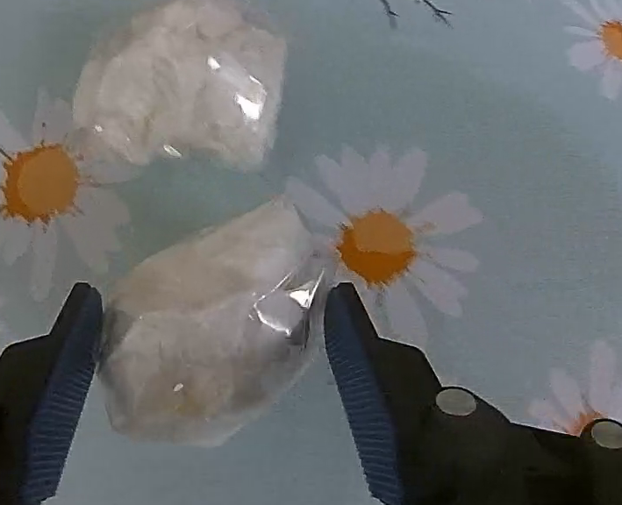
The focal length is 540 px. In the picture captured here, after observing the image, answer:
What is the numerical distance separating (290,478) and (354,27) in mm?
144

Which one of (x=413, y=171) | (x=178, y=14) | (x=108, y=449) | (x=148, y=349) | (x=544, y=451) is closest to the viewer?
(x=544, y=451)

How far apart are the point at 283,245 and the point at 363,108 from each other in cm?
7.2

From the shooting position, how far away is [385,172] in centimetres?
16.4

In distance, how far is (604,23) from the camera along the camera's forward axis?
183mm

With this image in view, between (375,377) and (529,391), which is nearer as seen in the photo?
(375,377)

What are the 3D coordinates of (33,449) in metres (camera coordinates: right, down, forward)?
(-0.039, 0.031, 0.068)

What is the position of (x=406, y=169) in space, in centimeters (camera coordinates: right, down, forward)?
(3.0, -2.5, 16.5)

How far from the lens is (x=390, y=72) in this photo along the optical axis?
17.1 cm

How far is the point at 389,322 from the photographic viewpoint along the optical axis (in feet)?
0.513

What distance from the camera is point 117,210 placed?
155 mm

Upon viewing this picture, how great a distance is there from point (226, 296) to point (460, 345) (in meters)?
0.083

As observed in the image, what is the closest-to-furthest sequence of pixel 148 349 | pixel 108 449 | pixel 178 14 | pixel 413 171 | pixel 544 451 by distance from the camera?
pixel 544 451 < pixel 148 349 < pixel 178 14 < pixel 108 449 < pixel 413 171

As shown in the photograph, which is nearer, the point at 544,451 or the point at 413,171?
the point at 544,451

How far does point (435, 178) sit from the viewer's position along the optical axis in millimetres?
165

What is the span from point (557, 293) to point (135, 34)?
14.6 centimetres

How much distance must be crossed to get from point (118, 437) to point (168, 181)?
0.079 meters

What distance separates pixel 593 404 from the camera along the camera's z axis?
0.156 m

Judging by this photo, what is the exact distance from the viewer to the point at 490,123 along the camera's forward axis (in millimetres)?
170

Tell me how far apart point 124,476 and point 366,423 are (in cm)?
8.6

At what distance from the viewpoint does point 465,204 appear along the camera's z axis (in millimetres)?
164

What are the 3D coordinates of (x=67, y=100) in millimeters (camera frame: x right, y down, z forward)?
(-80, -49, 160)
